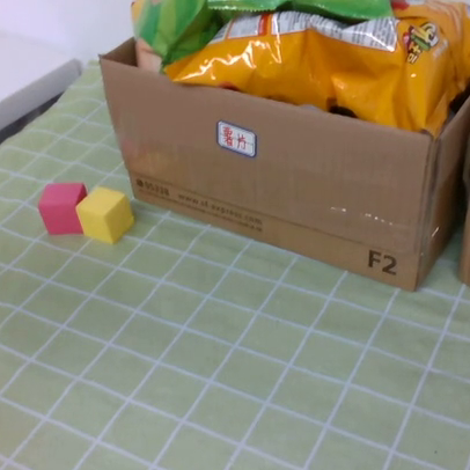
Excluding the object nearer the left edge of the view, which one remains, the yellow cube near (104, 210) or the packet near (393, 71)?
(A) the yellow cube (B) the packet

B

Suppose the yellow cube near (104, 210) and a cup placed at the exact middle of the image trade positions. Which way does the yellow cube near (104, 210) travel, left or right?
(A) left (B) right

B

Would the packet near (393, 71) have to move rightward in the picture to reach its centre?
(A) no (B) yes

A

